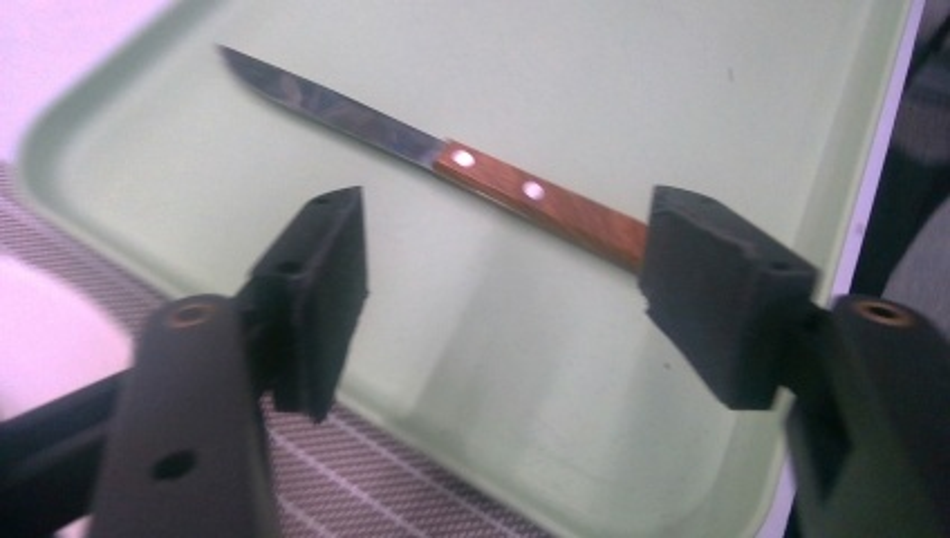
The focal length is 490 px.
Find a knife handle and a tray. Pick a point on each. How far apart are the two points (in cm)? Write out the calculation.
Knife handle: pixel (556, 207), depth ≈ 16.1 cm
Tray: pixel (713, 97), depth ≈ 19.4 cm
Difference in the image plane ≈ 8.4 cm
Depth difference = 19.4 - 16.1 = 3.3 cm
Total distance = √(difference in the image plane² + depth difference²) = √(8.4² + 3.3²) = 9.0 cm
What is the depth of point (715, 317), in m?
0.088
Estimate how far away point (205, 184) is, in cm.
17.5
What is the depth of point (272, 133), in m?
0.185
